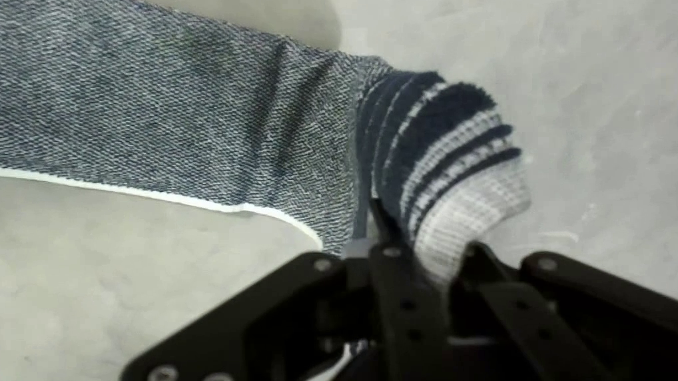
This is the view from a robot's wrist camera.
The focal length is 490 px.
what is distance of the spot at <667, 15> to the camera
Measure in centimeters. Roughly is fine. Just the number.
47
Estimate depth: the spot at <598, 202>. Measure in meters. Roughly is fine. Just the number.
0.55
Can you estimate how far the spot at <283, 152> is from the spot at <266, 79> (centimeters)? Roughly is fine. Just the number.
6
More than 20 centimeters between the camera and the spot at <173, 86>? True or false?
True.
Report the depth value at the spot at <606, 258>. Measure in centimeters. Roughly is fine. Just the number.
59
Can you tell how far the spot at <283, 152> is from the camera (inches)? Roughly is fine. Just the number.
16
